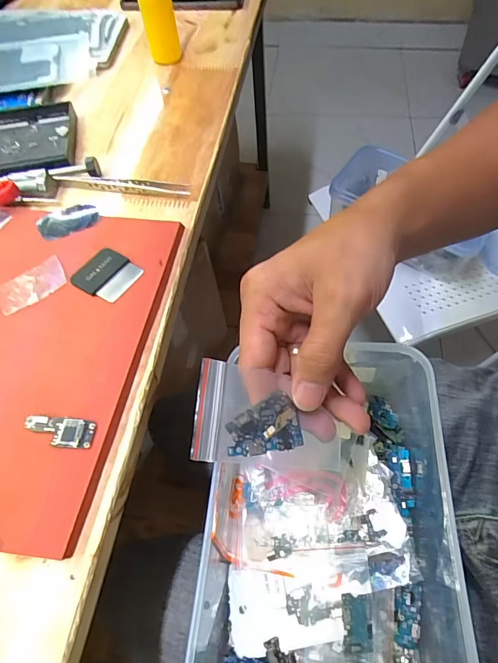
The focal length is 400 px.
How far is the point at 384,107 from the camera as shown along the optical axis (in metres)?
1.566

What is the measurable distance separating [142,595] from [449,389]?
32.3 centimetres

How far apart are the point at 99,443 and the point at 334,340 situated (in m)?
0.150

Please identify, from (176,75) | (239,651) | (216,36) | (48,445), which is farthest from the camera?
(216,36)

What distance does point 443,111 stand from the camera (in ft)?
4.990

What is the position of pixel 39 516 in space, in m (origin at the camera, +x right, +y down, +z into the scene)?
(-0.112, 0.100, 0.215)

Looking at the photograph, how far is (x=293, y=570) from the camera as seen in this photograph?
0.898 feet

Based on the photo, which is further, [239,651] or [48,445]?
[239,651]

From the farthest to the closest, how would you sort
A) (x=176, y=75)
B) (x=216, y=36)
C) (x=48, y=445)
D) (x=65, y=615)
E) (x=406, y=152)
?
(x=406, y=152) → (x=216, y=36) → (x=176, y=75) → (x=48, y=445) → (x=65, y=615)

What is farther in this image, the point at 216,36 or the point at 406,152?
the point at 406,152

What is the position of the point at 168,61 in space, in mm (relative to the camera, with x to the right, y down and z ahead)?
(-89, -303, 472)

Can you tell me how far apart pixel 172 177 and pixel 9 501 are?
11.33 inches

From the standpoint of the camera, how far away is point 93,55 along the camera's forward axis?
1.530 ft

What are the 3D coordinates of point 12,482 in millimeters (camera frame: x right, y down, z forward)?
(-131, 85, 225)

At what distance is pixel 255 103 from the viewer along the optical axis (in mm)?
991

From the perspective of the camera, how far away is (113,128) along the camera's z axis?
42.5 centimetres

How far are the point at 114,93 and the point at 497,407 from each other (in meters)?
0.506

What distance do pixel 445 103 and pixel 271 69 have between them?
27.13 inches

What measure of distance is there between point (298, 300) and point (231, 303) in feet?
2.526

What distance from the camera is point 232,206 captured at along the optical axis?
109.5 cm

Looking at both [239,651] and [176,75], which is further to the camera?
[176,75]

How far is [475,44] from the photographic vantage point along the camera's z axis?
1.268 m

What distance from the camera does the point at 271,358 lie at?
21.4 cm
